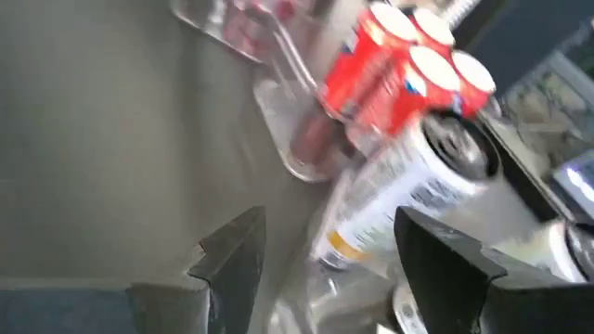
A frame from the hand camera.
### The white can at [413, 177] is the target. Does the red Coke can at [418, 87] need to go farther from the camera or closer to it to reach it? Answer with one word.
Closer.

### quick one: gripper goes right, does it move away from the red Coke can at [418, 87]? (yes/no)
No.

### The camera is staying still. Which way should the white can at [413, 177] move so it's centred from side to side in the photo?
Left.

### If the white can at [413, 177] were slid to the red Coke can at [418, 87], which way would it move in the image, down or up?
Up.

